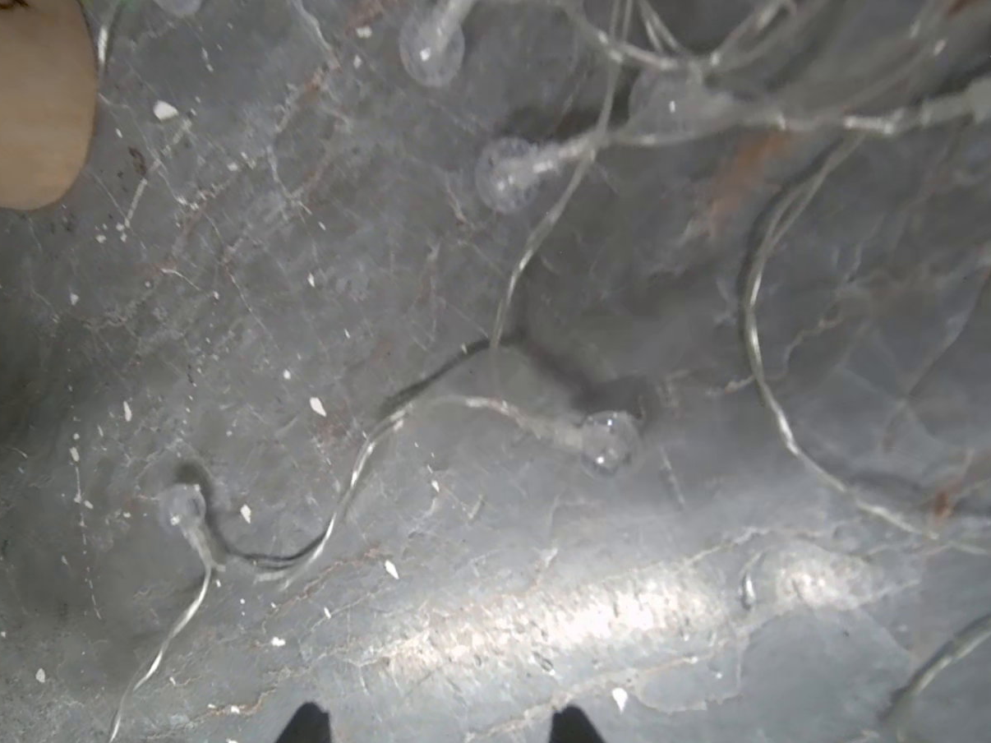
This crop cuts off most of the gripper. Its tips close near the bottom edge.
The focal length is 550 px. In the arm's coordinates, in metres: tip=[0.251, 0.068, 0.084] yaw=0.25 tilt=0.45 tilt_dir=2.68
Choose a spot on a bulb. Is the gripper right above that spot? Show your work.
Bulb: pixel (609, 432)
Spot straight below the gripper: (538, 549)
Offset right in the image ≈ 0.019 m
Offset up in the image ≈ 0.034 m
Image right, in the arm's axes = (cos(yaw), sin(yaw)) = (cos(0.25), sin(0.25)) = (0.969, 0.247)
Image up, in the arm's axes = (-sin(yaw), cos(yaw)) = (-0.247, 0.969)
Move = offset right × image right + offset up × image up = 0.019 × (0.969, 0.247) + 0.034 × (-0.247, 0.969) = (0.010, 0.038) m
Goal = tip + move = (0.251, 0.068) + (0.010, 0.038) = (0.261, 0.106) m
Distance to move = √(0.010² + 0.038²) = 0.039 m
Lined up (within 0.02 m)? 0.039 ≥ 0.02, so no
